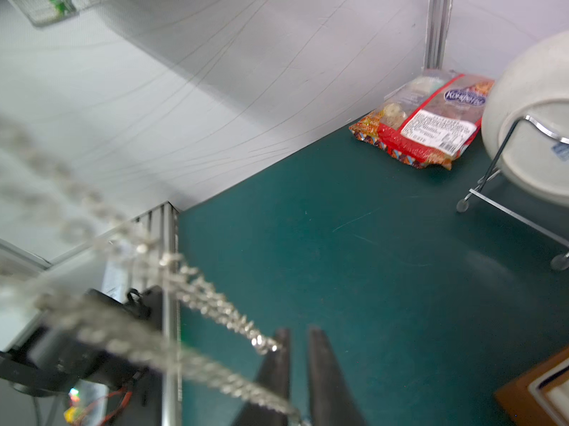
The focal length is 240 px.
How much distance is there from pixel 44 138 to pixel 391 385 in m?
0.615

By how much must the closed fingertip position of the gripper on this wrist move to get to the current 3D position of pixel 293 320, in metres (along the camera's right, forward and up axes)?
(0.009, 0.223, -0.083)

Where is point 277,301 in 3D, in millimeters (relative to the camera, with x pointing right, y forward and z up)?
(-9, 343, -117)

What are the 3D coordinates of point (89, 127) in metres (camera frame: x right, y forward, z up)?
(-0.340, 0.429, 0.140)

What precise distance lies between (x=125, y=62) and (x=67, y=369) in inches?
15.73

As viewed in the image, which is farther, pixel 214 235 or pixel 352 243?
pixel 214 235

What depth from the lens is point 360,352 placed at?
27.4 centimetres

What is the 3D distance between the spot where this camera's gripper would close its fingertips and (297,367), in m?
0.223

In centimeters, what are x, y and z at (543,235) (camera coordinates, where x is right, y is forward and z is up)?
(32.7, 28.9, -2.7)

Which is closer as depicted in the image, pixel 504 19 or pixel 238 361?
pixel 238 361

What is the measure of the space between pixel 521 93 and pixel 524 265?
0.184 m

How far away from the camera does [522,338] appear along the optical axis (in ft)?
0.779

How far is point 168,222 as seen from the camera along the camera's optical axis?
521mm

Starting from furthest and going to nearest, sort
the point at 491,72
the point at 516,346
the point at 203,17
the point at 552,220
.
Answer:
the point at 491,72 → the point at 203,17 → the point at 552,220 → the point at 516,346

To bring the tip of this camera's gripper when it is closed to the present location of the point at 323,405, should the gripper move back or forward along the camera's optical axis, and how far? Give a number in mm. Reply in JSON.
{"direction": "back", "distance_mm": 36}

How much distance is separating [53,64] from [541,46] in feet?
2.016

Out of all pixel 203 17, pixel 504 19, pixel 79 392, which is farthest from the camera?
pixel 504 19

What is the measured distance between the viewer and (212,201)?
540 millimetres

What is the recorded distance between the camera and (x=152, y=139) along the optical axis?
471 mm

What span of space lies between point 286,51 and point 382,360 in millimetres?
497

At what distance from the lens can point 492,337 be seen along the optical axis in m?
0.245

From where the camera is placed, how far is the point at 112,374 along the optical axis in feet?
0.914

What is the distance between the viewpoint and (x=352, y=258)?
34.9 cm

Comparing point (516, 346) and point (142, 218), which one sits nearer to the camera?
point (516, 346)

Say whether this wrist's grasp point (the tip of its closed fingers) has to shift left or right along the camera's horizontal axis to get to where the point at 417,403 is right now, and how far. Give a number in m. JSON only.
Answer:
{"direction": "right", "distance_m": 0.126}

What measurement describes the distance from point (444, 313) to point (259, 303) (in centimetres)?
23.4

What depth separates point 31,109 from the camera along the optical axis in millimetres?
391
